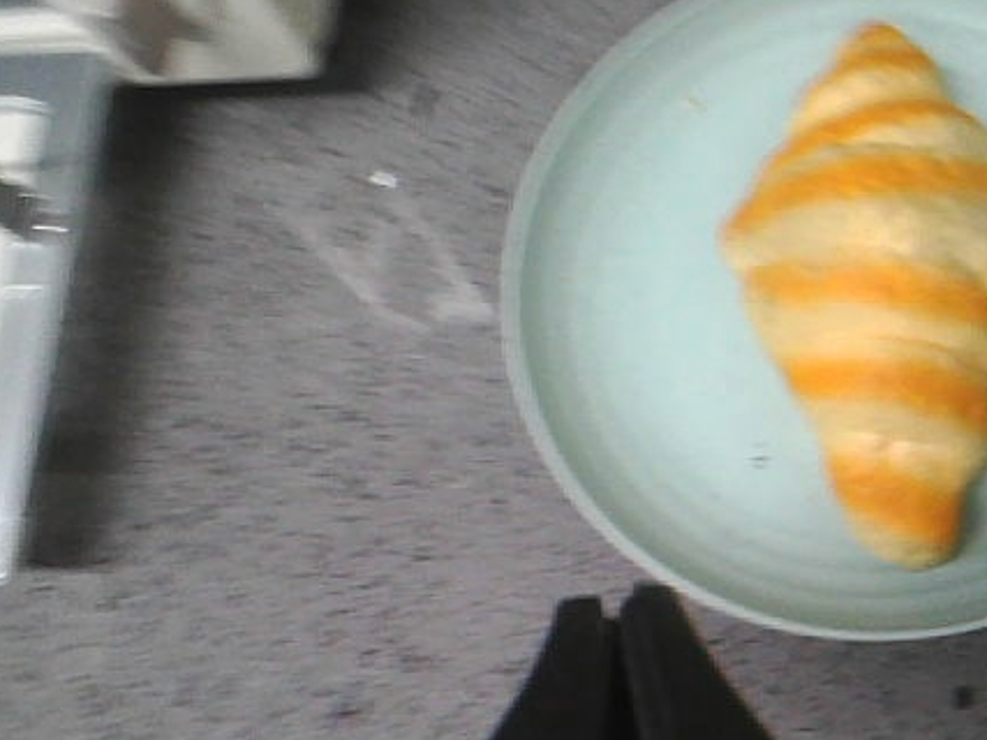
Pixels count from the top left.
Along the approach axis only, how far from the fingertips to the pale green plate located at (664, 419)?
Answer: around 0.208 meters
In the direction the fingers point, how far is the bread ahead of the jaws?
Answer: around 0.185 meters
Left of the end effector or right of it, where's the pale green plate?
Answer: right
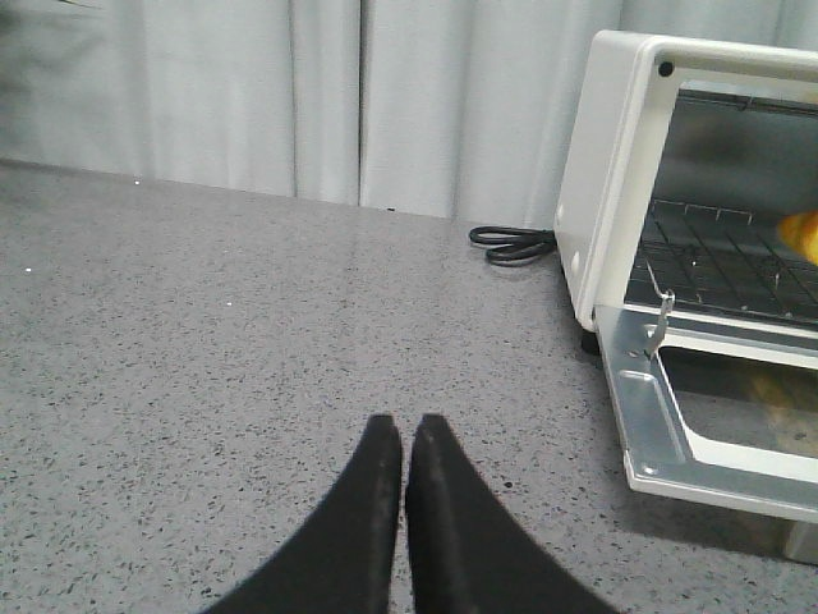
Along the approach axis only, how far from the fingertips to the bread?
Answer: around 0.311 meters
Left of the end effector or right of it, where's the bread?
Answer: right
